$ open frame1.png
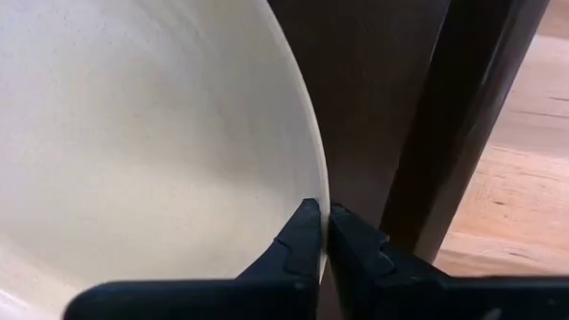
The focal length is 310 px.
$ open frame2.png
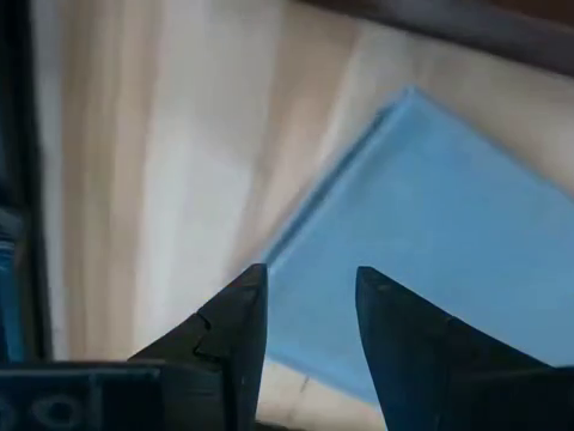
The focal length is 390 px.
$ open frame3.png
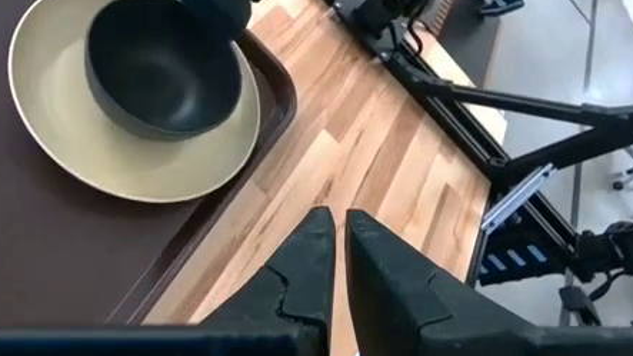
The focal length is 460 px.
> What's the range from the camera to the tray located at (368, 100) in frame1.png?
Roughly 125 millimeters from the viewpoint.
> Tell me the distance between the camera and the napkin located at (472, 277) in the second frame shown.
Around 140 millimeters.
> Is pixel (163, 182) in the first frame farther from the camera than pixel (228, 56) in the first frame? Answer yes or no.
Yes
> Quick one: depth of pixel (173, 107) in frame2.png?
I'd estimate 129 millimeters.
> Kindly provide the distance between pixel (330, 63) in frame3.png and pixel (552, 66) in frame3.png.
It's about 3378 millimeters.
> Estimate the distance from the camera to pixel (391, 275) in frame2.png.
It's roughly 143 millimeters from the lens.
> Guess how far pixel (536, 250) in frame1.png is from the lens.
Close to 147 millimeters.
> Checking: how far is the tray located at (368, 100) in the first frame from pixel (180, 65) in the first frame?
Somewhere around 78 millimeters.
